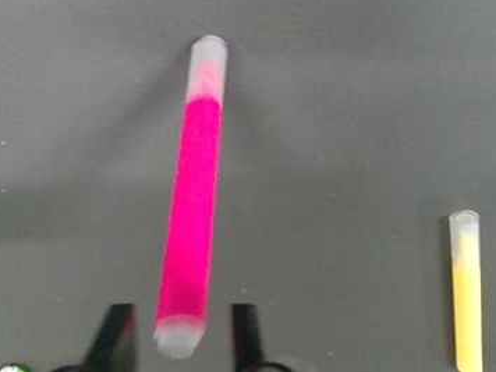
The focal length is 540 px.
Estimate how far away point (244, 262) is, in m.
0.305
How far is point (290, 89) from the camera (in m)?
0.261
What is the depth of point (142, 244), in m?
0.290
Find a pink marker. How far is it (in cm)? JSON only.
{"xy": [180, 323], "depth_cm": 14.1}
